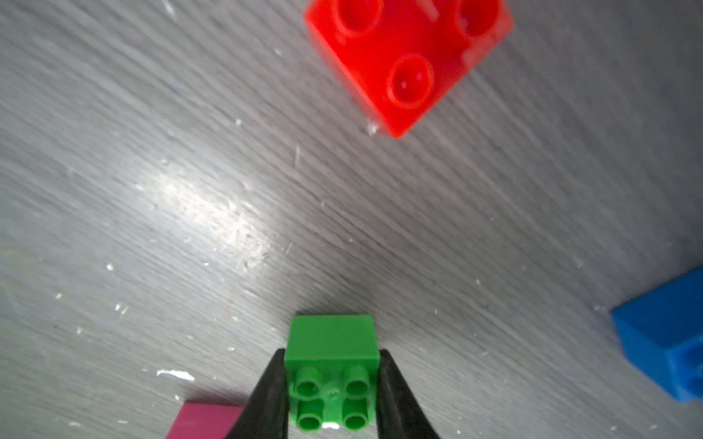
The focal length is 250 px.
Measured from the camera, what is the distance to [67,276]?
8.9cm

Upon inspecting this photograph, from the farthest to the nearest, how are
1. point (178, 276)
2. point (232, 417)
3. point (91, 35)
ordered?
point (232, 417) → point (178, 276) → point (91, 35)

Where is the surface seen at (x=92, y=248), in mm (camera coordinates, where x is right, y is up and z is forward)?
(-86, -9, 85)

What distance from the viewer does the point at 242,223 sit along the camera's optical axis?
83mm

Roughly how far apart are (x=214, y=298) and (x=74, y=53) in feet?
0.256

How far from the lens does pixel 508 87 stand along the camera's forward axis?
0.229 ft

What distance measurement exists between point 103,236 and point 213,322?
0.047 m

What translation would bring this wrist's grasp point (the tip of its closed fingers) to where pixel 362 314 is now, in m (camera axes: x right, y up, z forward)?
(0.008, 0.017, 0.001)

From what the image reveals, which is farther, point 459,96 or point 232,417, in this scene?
point 232,417

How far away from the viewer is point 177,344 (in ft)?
0.330

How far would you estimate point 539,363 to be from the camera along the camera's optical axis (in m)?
0.107

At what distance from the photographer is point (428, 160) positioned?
76mm

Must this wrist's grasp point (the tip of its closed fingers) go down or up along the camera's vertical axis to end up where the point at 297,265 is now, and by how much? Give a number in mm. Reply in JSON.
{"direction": "up", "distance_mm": 36}

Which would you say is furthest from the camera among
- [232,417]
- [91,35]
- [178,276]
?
[232,417]

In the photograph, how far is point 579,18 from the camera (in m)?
0.064

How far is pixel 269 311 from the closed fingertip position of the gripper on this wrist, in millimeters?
34

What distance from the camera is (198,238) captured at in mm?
84

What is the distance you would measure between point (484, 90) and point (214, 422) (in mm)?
157

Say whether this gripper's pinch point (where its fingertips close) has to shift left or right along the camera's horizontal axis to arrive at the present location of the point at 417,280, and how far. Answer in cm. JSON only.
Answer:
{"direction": "right", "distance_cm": 2.8}

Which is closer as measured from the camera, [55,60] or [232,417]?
[55,60]

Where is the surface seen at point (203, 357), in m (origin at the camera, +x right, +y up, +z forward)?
(-0.058, -0.054, 0.103)

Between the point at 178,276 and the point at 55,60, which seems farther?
the point at 178,276

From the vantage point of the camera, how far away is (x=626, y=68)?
6.8 cm

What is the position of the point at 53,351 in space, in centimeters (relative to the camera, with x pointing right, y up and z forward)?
(-11.9, -5.0, 10.1)

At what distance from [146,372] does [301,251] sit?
0.290ft

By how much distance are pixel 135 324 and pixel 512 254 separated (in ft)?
0.476
